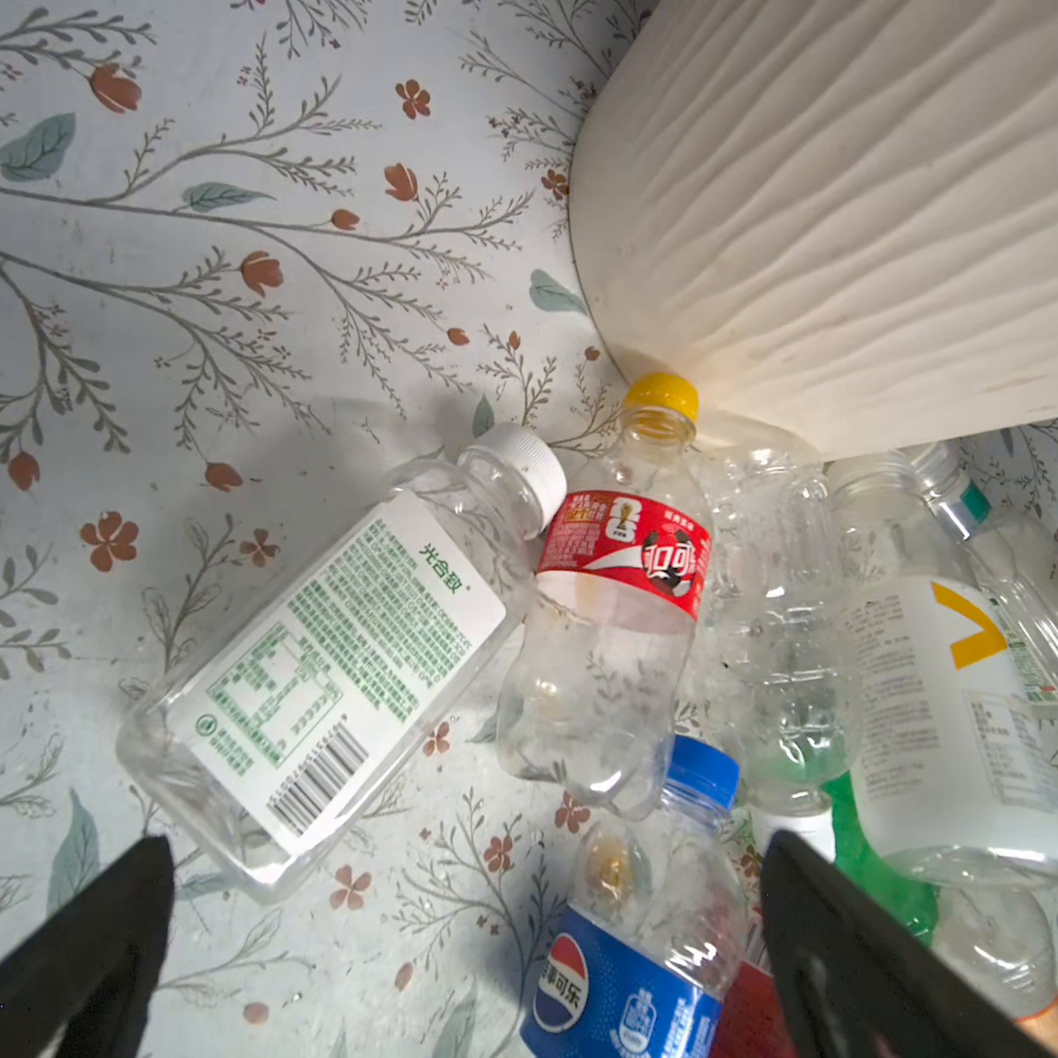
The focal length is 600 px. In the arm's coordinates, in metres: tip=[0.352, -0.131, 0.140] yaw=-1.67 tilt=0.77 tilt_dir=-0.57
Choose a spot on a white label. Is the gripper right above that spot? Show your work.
White label: at (340, 659)
Where the gripper would land: (341, 777)
Offset right in the picture ≈ -0.001 m
Offset up in the picture ≈ 0.032 m
Picture right, in the arm's axes = (cos(yaw), sin(yaw)) = (cos(-1.67), sin(-1.67)) = (-0.099, -0.995)
Picture up, in the arm's axes = (-sin(yaw), cos(yaw)) = (0.995, -0.099)
Move = offset right × picture right + offset up × picture up = -0.001 × (-0.099, -0.995) + 0.032 × (0.995, -0.099) = (0.032, -0.002) m
Target = tip + move = (0.352, -0.131) + (0.032, -0.002) = (0.384, -0.133) m
Length of the move = √(0.032² + (-0.002)²) = 0.032 m
Lined up (within 0.02 m)? 0.032 ≥ 0.02, so no
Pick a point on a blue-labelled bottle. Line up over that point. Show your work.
Blue-labelled bottle: at (652, 942)
Where the gripper would land: (341, 777)
Offset right in the picture ≈ 0.103 m
Offset up in the picture ≈ -0.054 m
Picture right, in the arm's axes = (cos(yaw), sin(yaw)) = (cos(-1.67), sin(-1.67)) = (-0.099, -0.995)
Picture up, in the arm's axes = (-sin(yaw), cos(yaw)) = (0.995, -0.099)
Move = offset right × picture right + offset up × picture up = 0.103 × (-0.099, -0.995) + (-0.054) × (0.995, -0.099) = (-0.064, -0.097) m
Target = tip + move = (0.352, -0.131) + (-0.064, -0.097) = (0.288, -0.228) m
Length of the move = √((-0.064)² + (-0.097)²) = 0.116 m
Lined up to begin with (within 0.02 m)? 0.116 ≥ 0.02, so no
